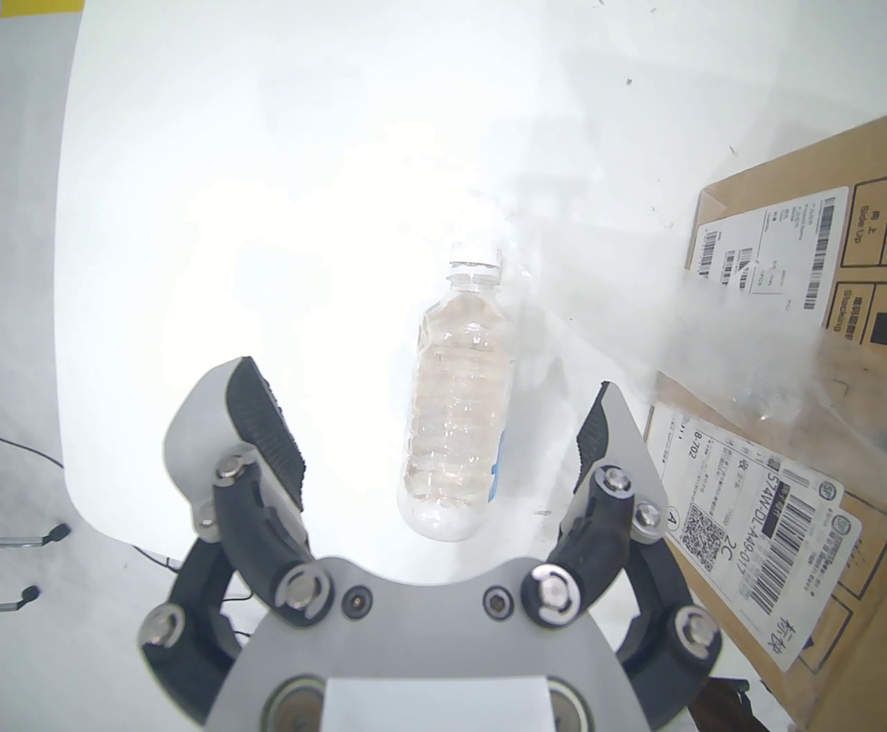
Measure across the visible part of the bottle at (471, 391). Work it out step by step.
True size ≈ 5.6 cm
Edge pixels: (413, 384), (508, 397)
Apparent size = √((508 - 413)² + (397 - 384)²) = 96 px
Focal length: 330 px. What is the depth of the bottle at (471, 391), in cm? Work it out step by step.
Distance from the camera = focal length · true size / apparent size = 330 · 5.6 / 96 = 19.2 cm
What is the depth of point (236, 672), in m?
0.05
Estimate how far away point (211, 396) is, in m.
0.09
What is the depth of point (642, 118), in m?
0.20
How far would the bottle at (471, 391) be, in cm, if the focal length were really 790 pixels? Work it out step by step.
Distance from the camera = focal length · true size / apparent size = 790 · 5.6 / 96 = 46.1 cm
